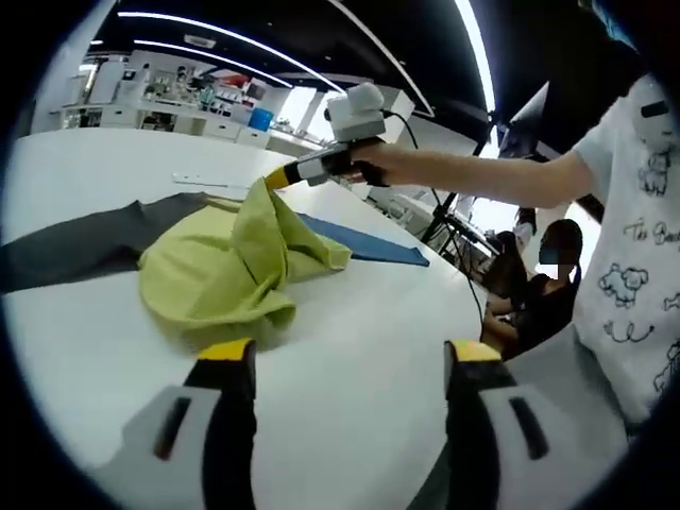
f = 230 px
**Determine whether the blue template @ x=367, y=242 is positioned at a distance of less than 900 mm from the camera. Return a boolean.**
True

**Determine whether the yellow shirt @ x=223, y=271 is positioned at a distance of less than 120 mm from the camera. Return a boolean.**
False

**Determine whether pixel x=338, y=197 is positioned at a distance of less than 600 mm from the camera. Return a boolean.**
False

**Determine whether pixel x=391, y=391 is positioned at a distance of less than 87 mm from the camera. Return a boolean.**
False

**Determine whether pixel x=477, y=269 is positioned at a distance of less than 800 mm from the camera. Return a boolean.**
False

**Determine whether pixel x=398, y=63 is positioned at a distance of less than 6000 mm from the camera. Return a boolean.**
True

